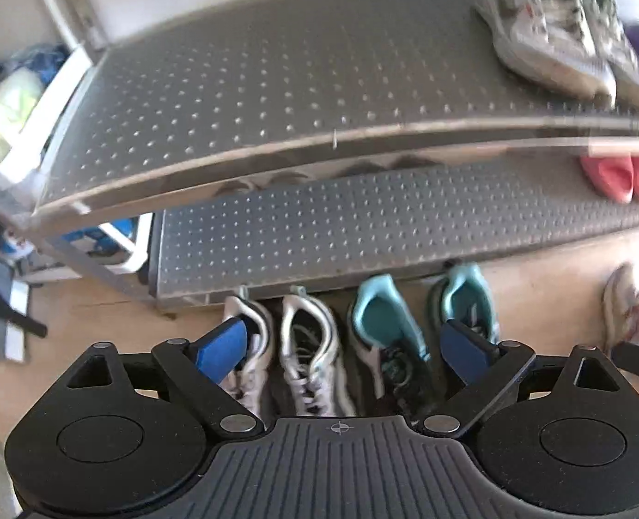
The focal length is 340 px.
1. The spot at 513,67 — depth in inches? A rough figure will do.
9 inches.
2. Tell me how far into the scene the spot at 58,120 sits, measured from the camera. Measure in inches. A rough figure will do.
12 inches.
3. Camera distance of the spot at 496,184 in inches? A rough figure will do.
19 inches.
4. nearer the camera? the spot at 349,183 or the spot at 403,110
The spot at 403,110.
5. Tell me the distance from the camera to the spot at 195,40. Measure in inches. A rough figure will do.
12 inches.
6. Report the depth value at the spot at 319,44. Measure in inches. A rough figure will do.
11 inches.
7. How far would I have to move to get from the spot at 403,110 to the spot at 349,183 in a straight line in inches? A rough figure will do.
11 inches.
